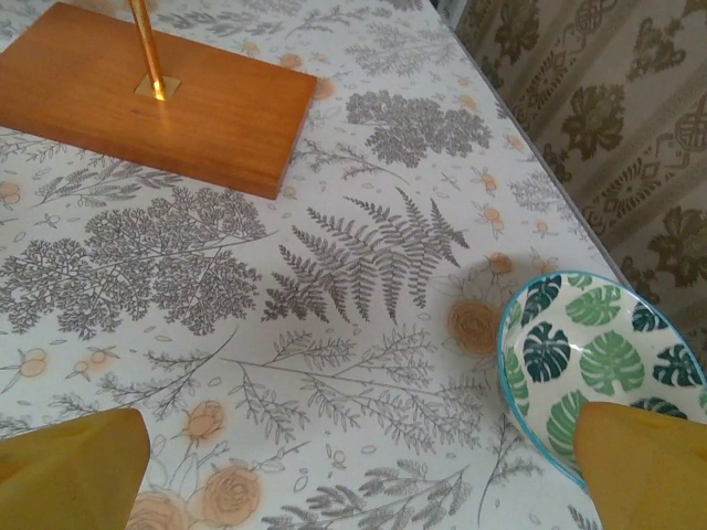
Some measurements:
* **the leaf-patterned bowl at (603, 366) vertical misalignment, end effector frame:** down: 9.9 centimeters
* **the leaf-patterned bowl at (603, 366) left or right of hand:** right
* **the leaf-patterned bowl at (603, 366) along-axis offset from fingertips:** 14.4 centimeters
